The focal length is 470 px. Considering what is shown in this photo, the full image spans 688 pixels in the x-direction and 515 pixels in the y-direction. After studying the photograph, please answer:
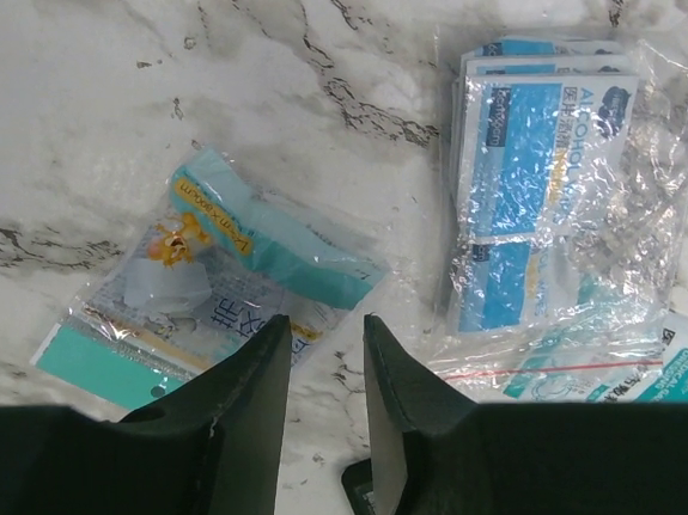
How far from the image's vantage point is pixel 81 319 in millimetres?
154

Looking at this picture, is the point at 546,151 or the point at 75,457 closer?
the point at 75,457

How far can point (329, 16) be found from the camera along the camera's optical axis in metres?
0.128

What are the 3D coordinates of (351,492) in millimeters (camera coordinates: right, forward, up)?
(3, 194, -99)

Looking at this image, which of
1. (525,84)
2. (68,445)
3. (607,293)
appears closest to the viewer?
(68,445)

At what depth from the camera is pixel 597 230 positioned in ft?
0.546

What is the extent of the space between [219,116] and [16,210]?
67 millimetres

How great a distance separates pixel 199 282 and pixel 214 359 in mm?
29

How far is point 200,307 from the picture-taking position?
0.154m

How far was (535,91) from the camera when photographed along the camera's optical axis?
12.9 cm

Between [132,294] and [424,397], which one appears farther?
[132,294]

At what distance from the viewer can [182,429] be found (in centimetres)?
6.2

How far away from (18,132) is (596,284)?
197mm

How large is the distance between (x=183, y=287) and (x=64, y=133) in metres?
0.055

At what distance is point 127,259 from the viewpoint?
0.148 m

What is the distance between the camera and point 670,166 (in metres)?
0.161

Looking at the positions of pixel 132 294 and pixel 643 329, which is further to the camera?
pixel 643 329

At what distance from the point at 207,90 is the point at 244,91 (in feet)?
0.033

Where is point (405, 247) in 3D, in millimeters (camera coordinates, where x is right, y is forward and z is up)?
(21, 160, 3)

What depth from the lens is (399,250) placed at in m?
0.160

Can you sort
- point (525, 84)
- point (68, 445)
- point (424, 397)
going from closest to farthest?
point (68, 445)
point (424, 397)
point (525, 84)

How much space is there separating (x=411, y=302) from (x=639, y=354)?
0.344ft

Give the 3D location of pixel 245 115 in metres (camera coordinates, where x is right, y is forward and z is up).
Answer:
(-0.028, 0.136, 0.041)
